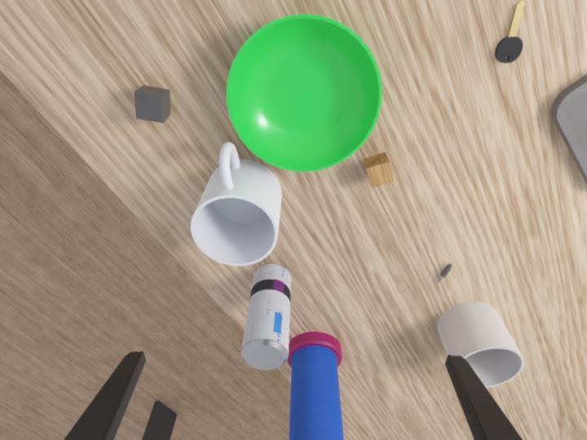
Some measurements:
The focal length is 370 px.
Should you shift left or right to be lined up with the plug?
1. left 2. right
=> 2.
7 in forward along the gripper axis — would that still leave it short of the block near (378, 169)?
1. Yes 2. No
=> 1.
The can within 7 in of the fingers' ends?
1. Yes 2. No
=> 2.
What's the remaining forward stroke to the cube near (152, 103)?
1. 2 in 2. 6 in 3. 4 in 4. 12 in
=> 4.
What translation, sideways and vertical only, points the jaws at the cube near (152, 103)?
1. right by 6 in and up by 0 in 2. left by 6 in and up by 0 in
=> 2.
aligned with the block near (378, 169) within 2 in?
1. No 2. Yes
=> 1.
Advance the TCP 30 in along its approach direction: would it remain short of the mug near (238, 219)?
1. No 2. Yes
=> 1.
